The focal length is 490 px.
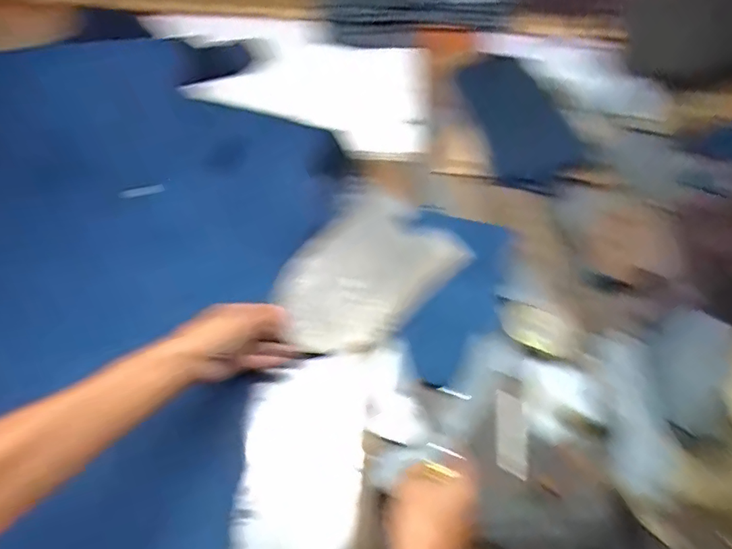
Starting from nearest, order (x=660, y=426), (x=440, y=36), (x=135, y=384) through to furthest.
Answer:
(x=135, y=384)
(x=660, y=426)
(x=440, y=36)

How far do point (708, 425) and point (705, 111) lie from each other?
1.812ft

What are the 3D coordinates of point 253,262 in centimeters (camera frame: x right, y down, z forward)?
(-16.9, -1.8, 73.4)

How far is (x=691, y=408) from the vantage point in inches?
24.35

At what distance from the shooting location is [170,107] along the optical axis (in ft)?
2.50

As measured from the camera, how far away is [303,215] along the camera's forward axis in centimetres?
71.1

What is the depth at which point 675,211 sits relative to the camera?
0.78 m

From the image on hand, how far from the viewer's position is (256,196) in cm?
69.2

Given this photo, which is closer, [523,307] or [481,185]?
[523,307]

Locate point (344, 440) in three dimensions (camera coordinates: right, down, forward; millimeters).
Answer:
(-25, 189, 556)

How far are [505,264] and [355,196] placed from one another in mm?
236

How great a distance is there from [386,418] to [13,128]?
75.8 cm

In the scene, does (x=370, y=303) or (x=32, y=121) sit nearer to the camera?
(x=370, y=303)

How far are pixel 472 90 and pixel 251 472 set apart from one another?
2.203 ft

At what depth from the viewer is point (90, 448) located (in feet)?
1.27

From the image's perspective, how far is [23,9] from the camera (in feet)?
3.03

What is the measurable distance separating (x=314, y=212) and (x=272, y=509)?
15.54 inches

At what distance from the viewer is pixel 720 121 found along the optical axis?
2.749 ft

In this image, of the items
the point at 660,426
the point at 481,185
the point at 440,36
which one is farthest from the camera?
the point at 440,36

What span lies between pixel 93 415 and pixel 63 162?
0.68m

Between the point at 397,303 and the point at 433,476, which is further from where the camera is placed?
the point at 397,303

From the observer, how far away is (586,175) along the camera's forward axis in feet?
2.65

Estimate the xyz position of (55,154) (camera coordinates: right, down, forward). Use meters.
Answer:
(-0.547, -0.212, 0.863)
